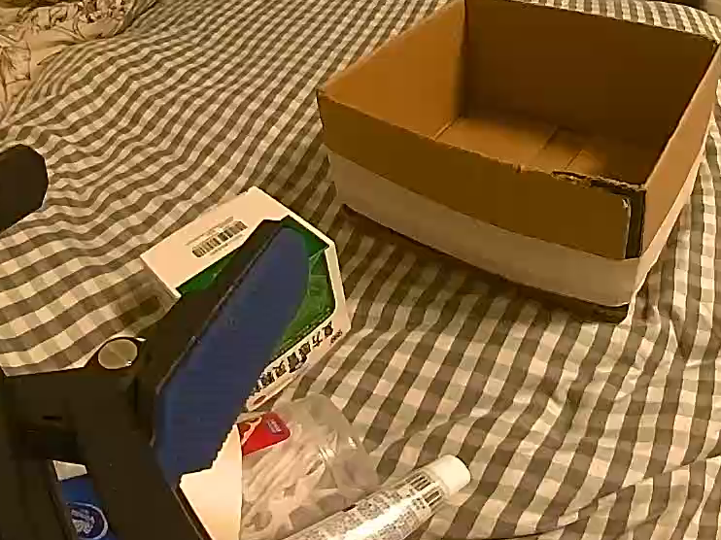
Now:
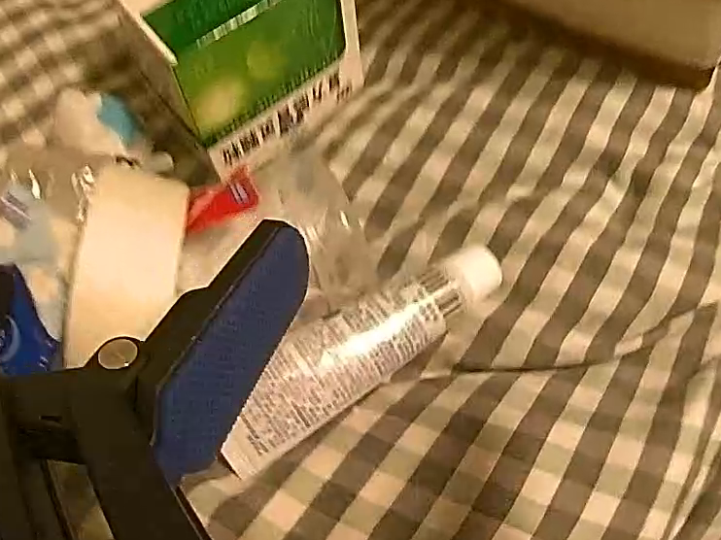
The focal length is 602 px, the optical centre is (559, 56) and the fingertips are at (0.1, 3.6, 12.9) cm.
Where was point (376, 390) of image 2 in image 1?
out of view
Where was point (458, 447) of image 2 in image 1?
out of view
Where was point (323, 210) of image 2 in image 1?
[333, 434]
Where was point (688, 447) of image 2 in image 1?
out of view
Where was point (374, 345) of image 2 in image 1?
[381, 527]
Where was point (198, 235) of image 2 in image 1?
[250, 458]
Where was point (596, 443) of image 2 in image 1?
out of view
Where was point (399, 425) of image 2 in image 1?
out of view
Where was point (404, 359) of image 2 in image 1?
[404, 535]
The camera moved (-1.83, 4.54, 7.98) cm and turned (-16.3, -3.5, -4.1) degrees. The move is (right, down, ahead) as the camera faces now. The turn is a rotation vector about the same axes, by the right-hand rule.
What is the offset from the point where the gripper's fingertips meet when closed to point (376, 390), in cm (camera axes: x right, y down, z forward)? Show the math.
Match in image 1: out of view, so can't triangulate
Depth by eye ≈ 16.7 cm
Right of the camera ≈ -5.9 cm
Down from the camera ≈ 10.8 cm
Offset = (right, down, depth) − fingertips = (-5.9, 10.8, 16.7) − (0.1, 3.6, 12.9) = (-6.0, 7.2, 3.8) cm
If I closed now, would that point be between the fingertips? no
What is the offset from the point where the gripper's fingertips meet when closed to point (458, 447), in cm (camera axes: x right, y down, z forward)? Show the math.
Match in image 1: out of view, so can't triangulate
Depth by eye ≈ 14.5 cm
Right of the camera ≈ -2.9 cm
Down from the camera ≈ 11.3 cm
Offset = (right, down, depth) − fingertips = (-2.9, 11.3, 14.5) − (0.1, 3.6, 12.9) = (-3.0, 7.7, 1.6) cm
If I closed now, would that point be between the fingertips? no
